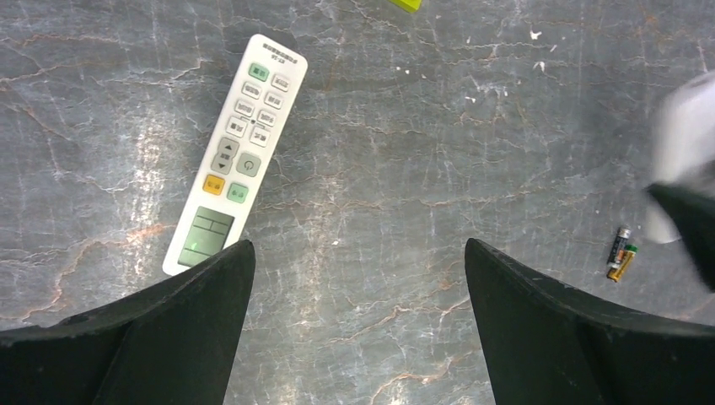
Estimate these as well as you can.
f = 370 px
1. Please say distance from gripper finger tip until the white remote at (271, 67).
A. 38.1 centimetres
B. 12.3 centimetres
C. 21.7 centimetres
B.
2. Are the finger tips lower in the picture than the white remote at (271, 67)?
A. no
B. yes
B.
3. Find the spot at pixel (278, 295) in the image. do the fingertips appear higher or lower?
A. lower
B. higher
B.
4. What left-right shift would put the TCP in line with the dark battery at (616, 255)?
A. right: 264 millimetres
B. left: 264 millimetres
A.
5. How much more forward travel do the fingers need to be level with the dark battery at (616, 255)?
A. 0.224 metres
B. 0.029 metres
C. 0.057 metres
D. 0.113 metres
D.
